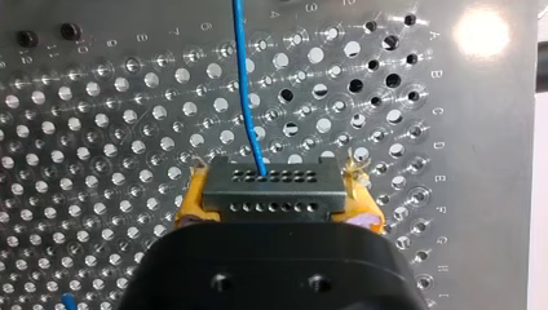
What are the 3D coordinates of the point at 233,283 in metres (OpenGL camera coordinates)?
(-0.007, -0.023, -0.073)

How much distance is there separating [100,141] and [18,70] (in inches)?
2.66

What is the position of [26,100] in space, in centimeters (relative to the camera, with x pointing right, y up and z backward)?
(-16.2, 3.9, -25.5)

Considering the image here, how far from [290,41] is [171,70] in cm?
7.4

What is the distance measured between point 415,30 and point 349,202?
12.8 centimetres

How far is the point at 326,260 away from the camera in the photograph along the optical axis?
7.8 cm

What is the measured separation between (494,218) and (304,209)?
0.17 meters

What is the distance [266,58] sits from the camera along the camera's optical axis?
0.731 feet

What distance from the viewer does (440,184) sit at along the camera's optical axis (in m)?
0.23

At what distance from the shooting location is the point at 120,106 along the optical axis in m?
0.25

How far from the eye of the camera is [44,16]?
0.24m

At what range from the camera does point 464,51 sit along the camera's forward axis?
20.6cm

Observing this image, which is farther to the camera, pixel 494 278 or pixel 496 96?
pixel 494 278

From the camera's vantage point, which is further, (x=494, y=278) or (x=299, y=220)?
(x=494, y=278)

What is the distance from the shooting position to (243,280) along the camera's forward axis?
7.3 cm

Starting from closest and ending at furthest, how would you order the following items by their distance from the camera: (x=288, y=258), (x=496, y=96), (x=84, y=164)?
1. (x=288, y=258)
2. (x=496, y=96)
3. (x=84, y=164)

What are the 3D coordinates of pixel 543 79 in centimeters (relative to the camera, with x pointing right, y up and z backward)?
(16.1, 4.8, -23.0)

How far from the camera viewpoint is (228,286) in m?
0.07

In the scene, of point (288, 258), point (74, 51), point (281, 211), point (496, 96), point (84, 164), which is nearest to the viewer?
point (288, 258)

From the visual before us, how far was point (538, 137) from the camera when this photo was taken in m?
0.25

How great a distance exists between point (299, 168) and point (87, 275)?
236 mm

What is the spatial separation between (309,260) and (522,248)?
213 mm

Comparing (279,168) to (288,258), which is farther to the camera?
(279,168)
